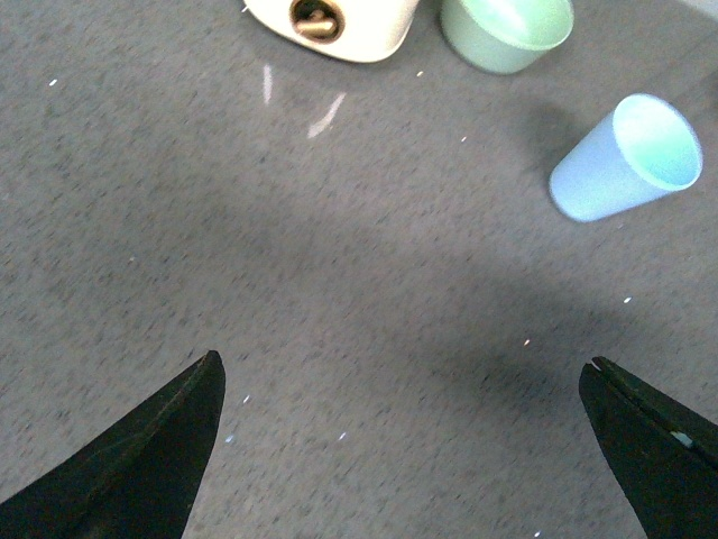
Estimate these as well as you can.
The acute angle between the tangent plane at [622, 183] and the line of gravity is 5°.
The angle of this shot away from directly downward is 26°.
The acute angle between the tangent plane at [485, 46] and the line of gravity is 14°.
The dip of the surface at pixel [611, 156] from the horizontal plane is 82°.
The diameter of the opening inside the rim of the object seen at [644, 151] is 3 inches.
